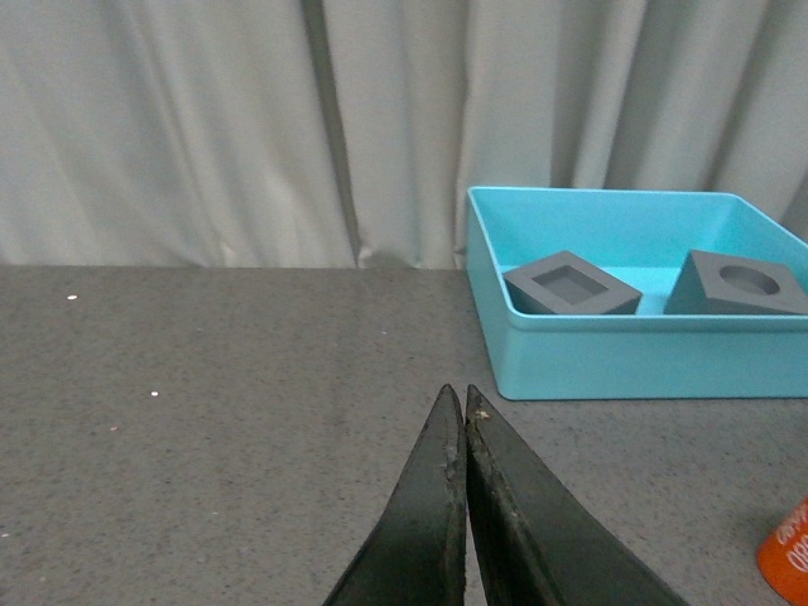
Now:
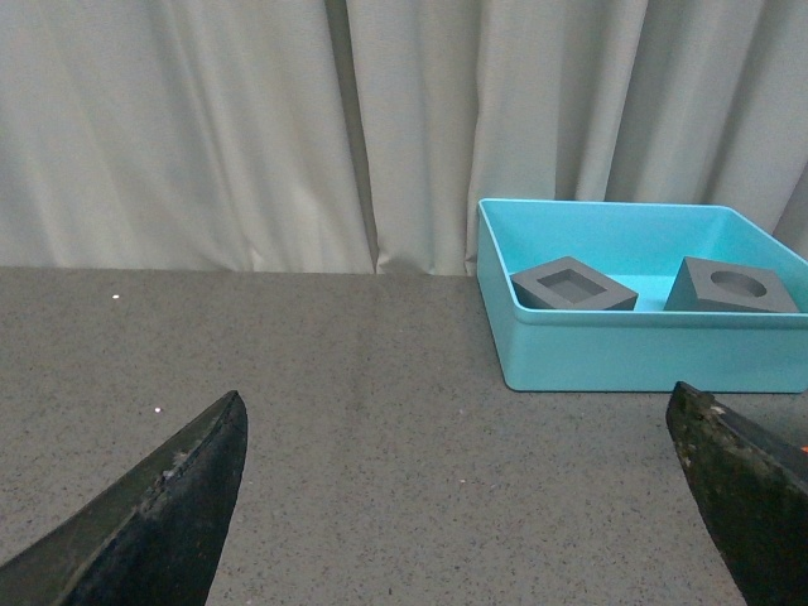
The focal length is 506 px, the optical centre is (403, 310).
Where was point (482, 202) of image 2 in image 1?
[472, 191]
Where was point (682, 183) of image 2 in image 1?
[685, 169]
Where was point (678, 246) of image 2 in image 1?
[683, 236]
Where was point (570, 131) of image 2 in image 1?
[566, 113]
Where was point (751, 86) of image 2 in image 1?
[763, 62]
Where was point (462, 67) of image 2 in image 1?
[449, 41]
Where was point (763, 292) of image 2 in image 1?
[776, 289]
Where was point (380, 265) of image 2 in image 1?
[362, 259]
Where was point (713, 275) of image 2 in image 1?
[722, 271]
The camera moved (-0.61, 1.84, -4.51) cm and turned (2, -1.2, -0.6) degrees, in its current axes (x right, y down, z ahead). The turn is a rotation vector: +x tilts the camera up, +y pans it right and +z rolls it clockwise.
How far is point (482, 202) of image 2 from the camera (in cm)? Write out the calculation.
Match in image 1: (472, 191)
Lens distortion: small
Without the rotation = (472, 191) rotated by (-2, 1.2, 0.6) degrees = (483, 210)
Shift in y = 210 - 202 = 8 px, too small to triangulate
Depth ≈ 60.4 cm
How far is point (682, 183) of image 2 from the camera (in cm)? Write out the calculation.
Match in image 1: (685, 169)
Lens distortion: small
Without the rotation = (685, 169) rotated by (-2, 1.2, 0.6) degrees = (698, 189)
Shift in x = 698 - 682 = 16 px
Pixels from centre = 698 - 403 = 295 px
Depth = (focal length · move right - pixels from centre · move ahead) / shift = (506 · (-0.61) - 295 · (-4.51)) / 16 = (-308.66 - (-1330.45)) / 16 = 1021.79 / 16 = 63.9 cm
